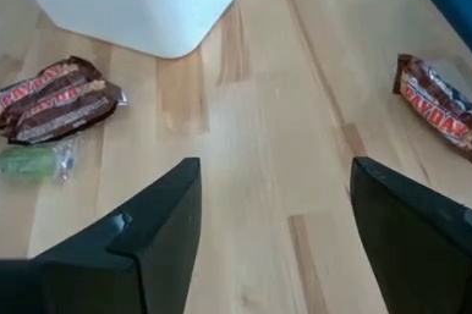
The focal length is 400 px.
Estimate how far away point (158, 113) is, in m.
0.333
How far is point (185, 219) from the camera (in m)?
0.082
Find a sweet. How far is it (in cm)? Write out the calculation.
Location: (448, 111)
Edge pixels: (436, 127), (463, 96)
Size in pixels = sqrt((463 - 436)^2 + (127 - 96)^2) = 41 px
Actual size: about 2.9 cm
Depth = focal length * actual size / size in pixels = 400 * 2.9 / 41 = 28.3 cm
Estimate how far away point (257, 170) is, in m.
0.289
